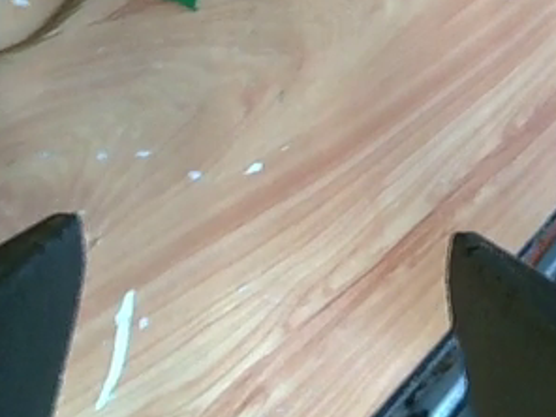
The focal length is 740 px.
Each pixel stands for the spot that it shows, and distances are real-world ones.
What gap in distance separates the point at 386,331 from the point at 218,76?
15.3cm

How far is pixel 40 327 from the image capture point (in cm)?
12.7

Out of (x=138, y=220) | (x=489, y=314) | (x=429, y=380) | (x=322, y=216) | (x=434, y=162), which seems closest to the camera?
(x=489, y=314)

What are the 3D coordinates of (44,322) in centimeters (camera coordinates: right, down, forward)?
(-4.1, 2.0, 12.8)

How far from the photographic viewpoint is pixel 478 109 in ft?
1.157

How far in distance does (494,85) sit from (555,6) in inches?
3.16

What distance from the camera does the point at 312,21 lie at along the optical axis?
249 millimetres

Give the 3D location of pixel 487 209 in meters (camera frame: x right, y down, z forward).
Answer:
(0.107, 0.000, 0.379)

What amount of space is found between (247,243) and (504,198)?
0.649 ft

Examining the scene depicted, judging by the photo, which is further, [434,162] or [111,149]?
[434,162]

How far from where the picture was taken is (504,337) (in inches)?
4.63

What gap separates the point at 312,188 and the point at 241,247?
39mm

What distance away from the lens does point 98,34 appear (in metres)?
0.186

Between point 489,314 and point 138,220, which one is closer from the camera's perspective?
point 489,314

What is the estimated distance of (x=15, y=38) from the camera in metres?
0.170

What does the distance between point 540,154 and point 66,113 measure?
0.311m

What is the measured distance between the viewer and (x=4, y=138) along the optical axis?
173 mm

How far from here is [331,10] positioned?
255 millimetres

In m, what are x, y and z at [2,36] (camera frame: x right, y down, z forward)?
(-0.064, -0.040, 0.167)

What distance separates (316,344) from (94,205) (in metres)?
0.122

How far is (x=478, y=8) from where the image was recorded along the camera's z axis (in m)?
0.336

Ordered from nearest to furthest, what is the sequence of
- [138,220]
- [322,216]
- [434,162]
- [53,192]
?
1. [53,192]
2. [138,220]
3. [322,216]
4. [434,162]

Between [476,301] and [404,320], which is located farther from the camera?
[404,320]
